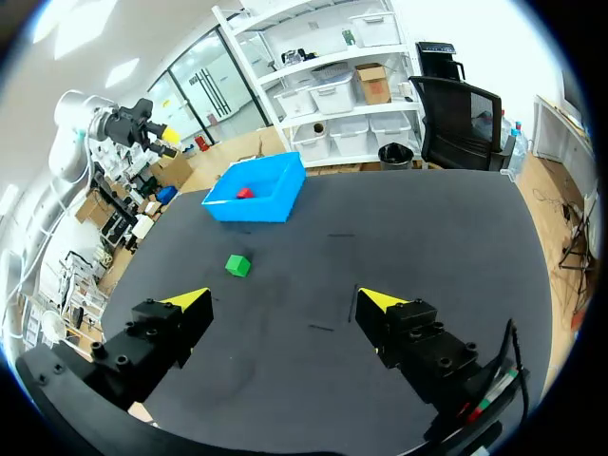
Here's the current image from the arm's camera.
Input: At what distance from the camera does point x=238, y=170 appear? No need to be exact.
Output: 56 cm
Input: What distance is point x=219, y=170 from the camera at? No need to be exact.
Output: 257 cm
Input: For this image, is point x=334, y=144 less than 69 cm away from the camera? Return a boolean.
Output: false
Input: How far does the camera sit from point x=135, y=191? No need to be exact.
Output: 279 cm
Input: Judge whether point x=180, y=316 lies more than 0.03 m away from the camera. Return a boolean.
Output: true
